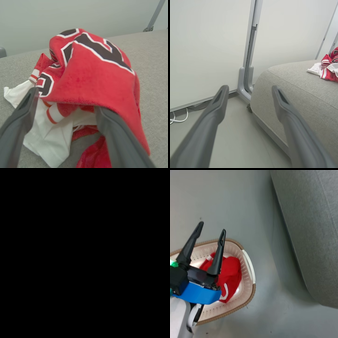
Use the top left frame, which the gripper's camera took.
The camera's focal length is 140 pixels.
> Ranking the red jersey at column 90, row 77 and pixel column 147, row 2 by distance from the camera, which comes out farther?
pixel column 147, row 2
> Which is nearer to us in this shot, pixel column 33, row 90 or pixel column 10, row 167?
pixel column 10, row 167
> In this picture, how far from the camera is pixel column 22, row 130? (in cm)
7.0 cm
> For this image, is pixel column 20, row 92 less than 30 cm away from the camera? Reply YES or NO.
YES
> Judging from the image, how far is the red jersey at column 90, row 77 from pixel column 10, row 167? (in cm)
7.1 cm
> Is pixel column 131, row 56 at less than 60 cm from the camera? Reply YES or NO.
YES
